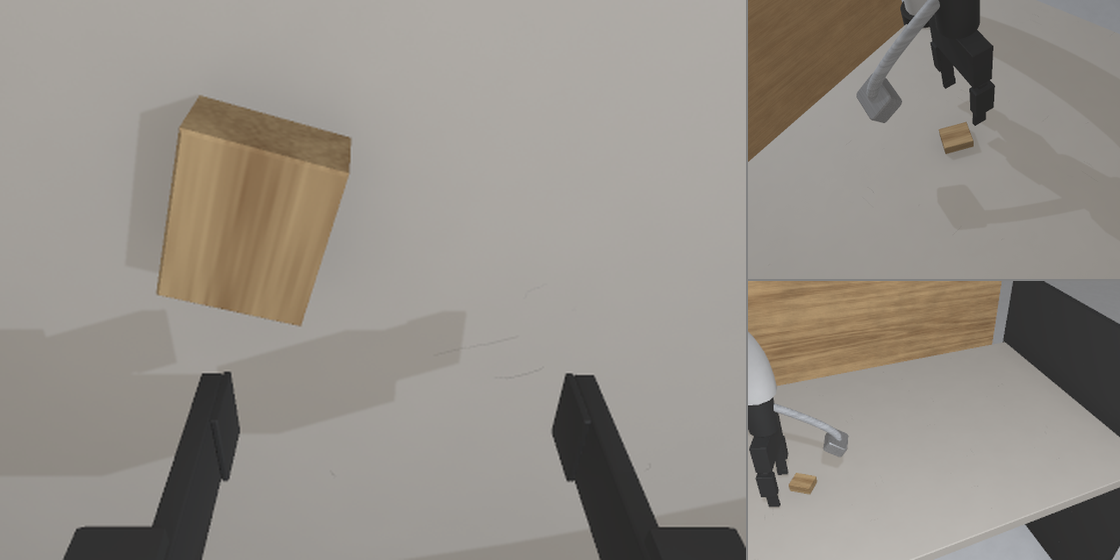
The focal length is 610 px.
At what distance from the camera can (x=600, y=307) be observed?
17.8 centimetres

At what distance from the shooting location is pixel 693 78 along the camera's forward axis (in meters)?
0.137

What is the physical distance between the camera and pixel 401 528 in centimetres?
24.5

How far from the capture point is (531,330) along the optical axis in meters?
0.183

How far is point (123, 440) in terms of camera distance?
0.212m

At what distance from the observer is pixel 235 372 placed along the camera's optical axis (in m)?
0.193

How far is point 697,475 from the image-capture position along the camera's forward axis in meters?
0.227

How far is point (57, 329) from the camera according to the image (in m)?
0.181

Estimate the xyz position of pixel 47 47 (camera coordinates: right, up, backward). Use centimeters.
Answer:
(-7.1, 5.1, -13.2)

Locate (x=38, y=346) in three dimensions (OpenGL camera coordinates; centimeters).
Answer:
(-10.0, -2.0, -18.6)

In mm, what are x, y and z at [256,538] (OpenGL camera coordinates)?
(-46, -102, -249)

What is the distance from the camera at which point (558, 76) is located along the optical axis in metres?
0.137
